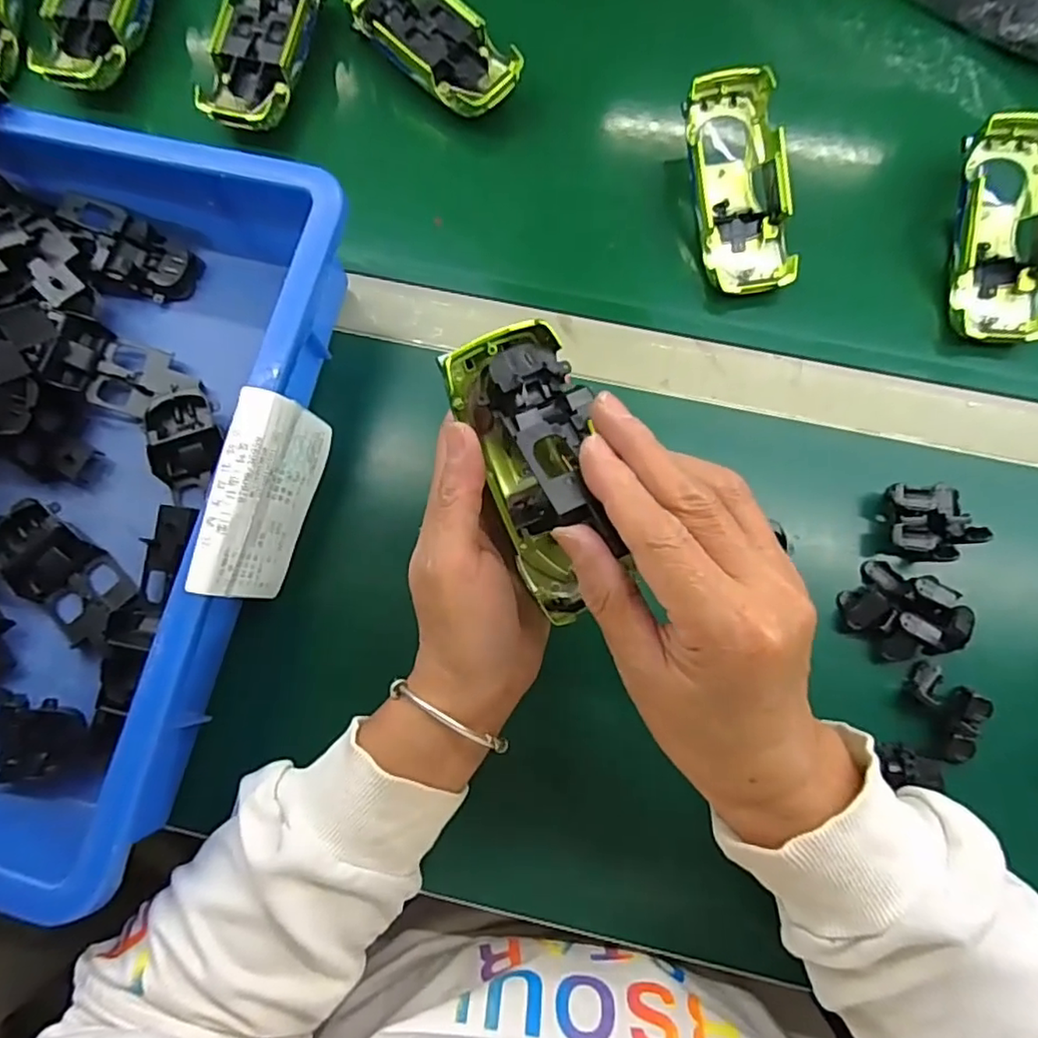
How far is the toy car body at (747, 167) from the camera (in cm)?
38.9
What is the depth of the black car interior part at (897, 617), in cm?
33.1
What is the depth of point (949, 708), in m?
0.311
